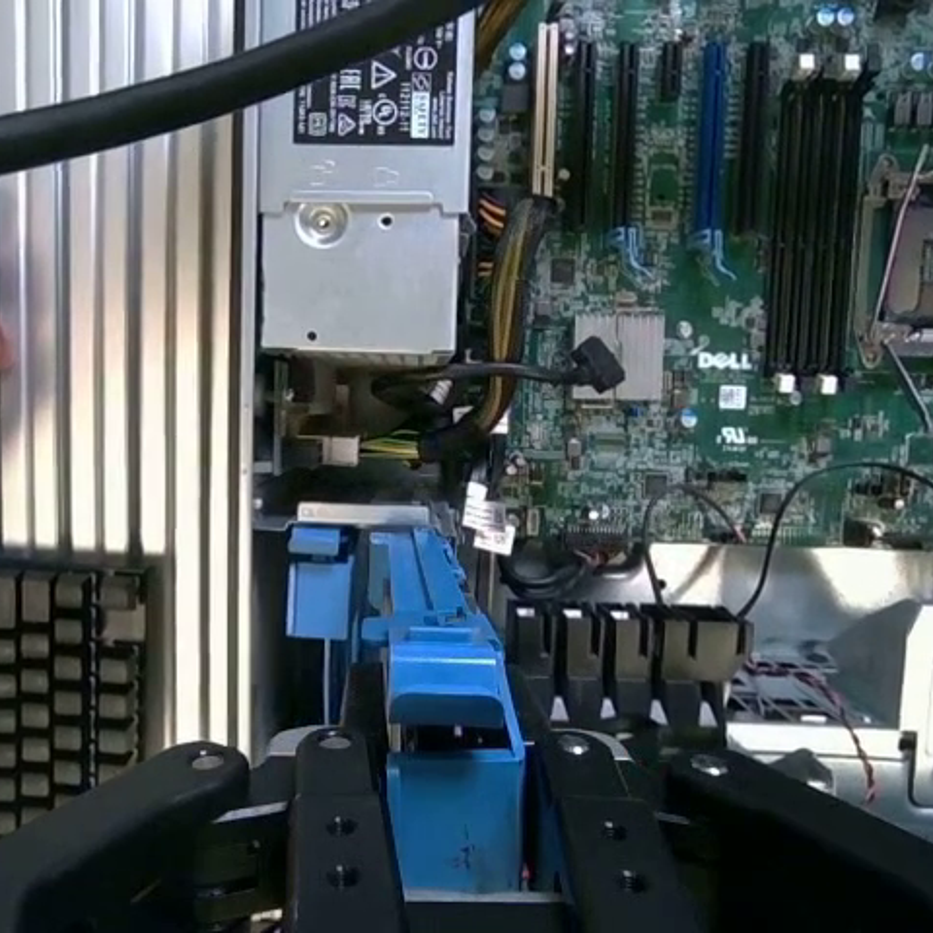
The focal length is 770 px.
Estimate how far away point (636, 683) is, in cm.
32.4
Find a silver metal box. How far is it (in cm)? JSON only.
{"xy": [364, 154], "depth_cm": 23.8}
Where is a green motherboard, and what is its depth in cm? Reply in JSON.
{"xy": [725, 273], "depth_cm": 36.5}
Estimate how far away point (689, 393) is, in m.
0.388
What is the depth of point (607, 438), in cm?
39.2
